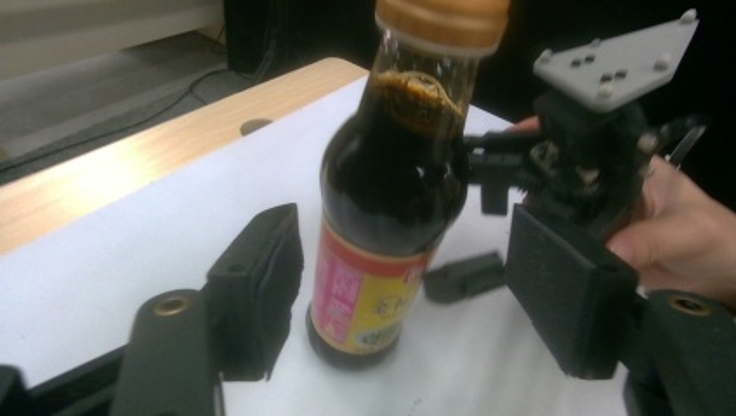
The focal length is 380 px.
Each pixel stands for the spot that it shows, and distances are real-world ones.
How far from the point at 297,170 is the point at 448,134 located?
10.87 inches

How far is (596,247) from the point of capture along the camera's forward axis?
0.074 meters

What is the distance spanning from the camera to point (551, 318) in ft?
0.262

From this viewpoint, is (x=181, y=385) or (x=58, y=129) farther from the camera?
(x=58, y=129)

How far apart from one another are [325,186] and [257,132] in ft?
0.972

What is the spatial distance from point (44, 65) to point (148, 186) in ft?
4.095

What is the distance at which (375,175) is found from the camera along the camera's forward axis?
141mm

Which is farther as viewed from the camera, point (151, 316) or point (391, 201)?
point (391, 201)

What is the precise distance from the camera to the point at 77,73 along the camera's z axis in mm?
1590

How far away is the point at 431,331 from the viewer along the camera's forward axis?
28.8 cm

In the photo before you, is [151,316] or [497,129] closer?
[151,316]

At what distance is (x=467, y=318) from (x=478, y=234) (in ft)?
0.316

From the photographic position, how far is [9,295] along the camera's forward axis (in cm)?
25.3

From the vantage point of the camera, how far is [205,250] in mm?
305

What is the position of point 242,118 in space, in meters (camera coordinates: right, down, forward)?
(-0.160, -0.114, 0.477)

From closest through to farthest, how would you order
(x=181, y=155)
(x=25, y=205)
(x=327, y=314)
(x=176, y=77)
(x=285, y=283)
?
1. (x=285, y=283)
2. (x=327, y=314)
3. (x=25, y=205)
4. (x=181, y=155)
5. (x=176, y=77)

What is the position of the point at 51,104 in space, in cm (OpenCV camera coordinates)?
(-121.1, -39.6, 142.7)

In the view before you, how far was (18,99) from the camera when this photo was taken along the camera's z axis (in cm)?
141.3

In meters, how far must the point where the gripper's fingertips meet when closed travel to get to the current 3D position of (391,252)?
0.047

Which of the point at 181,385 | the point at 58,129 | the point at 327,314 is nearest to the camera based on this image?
the point at 181,385

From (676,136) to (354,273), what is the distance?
152 millimetres

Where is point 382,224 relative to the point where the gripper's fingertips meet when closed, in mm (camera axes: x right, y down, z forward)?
(-4, -1, 35)

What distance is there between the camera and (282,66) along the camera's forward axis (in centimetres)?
148.4

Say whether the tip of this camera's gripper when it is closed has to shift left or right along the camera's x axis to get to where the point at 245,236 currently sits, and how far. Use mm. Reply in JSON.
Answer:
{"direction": "left", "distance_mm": 37}

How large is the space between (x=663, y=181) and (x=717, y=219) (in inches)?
1.17

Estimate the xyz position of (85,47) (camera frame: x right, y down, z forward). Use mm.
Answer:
(-948, -541, 1254)

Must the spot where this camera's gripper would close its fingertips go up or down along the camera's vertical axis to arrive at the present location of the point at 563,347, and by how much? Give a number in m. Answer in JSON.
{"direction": "down", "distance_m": 0.021}
